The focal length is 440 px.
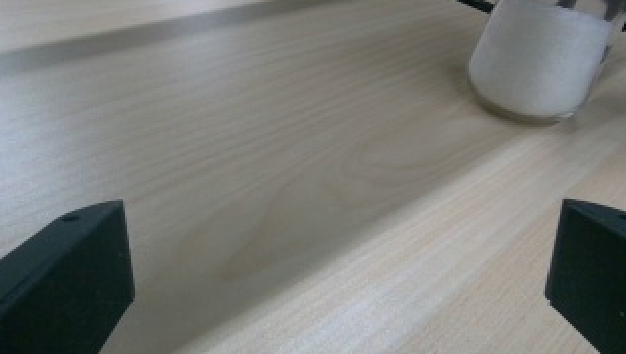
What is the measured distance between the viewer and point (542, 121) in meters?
0.305

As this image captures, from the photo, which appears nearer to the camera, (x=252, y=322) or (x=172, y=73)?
(x=252, y=322)

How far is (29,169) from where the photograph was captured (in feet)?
0.696

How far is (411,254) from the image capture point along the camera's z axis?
204 mm

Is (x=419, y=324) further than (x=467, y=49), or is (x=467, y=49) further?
(x=467, y=49)

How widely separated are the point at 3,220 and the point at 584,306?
216 millimetres

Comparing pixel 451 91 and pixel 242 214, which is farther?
pixel 451 91

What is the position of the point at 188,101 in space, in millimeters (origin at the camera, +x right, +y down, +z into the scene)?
(-79, -48, 275)

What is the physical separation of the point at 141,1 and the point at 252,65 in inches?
5.73

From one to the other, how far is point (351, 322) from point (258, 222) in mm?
64

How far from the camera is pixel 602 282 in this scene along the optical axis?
8.0cm

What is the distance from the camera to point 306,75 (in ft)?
1.047

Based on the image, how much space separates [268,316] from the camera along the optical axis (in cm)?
17.0

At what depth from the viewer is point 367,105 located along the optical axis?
0.977 feet

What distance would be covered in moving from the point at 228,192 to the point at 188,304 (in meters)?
0.066

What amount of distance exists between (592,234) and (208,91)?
0.246 meters

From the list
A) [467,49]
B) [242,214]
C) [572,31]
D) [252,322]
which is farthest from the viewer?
[467,49]

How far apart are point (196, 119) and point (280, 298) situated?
0.132m

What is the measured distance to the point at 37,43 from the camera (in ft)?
0.997

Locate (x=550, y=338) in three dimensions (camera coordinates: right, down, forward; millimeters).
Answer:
(96, 66, 178)

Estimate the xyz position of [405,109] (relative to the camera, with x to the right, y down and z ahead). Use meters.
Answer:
(0.063, -0.046, 0.300)

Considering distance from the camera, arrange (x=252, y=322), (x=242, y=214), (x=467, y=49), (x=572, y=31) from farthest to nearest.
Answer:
(x=467, y=49)
(x=572, y=31)
(x=242, y=214)
(x=252, y=322)

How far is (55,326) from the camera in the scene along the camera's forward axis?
0.065 meters
